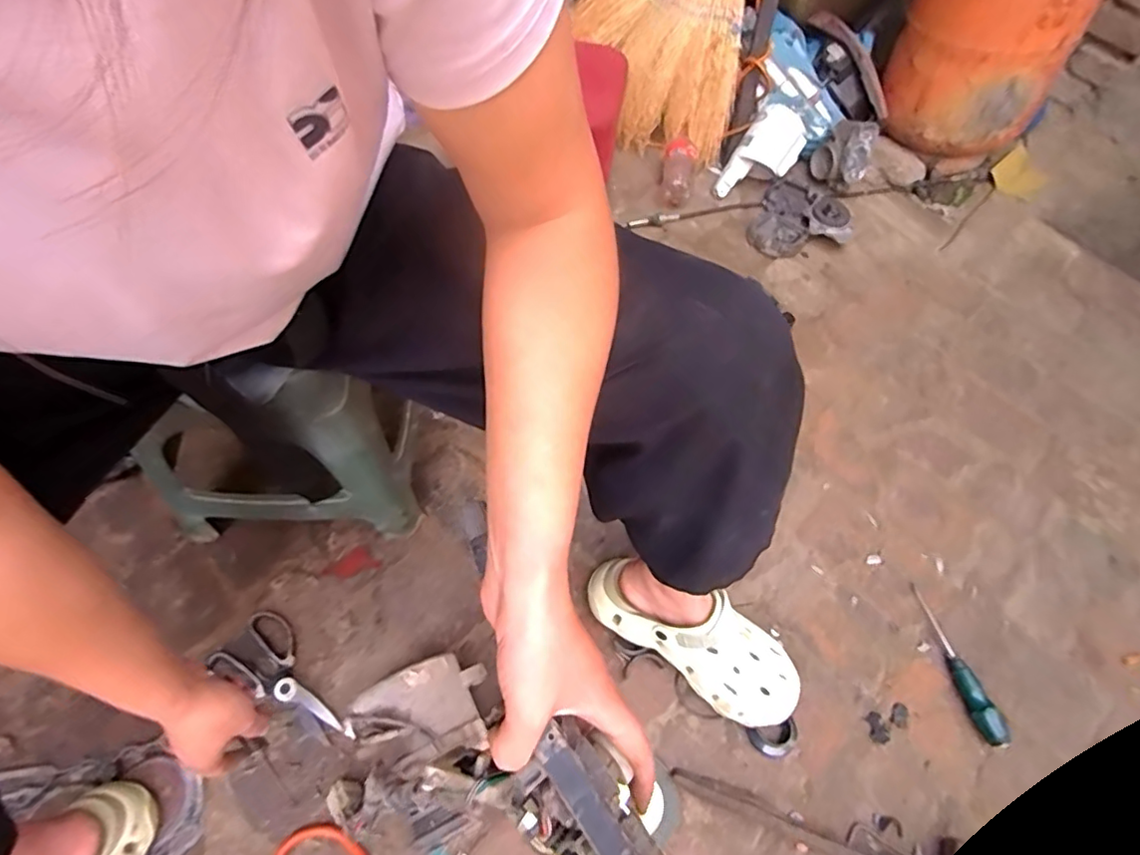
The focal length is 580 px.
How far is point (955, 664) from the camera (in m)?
0.71
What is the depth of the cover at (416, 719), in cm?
59.2
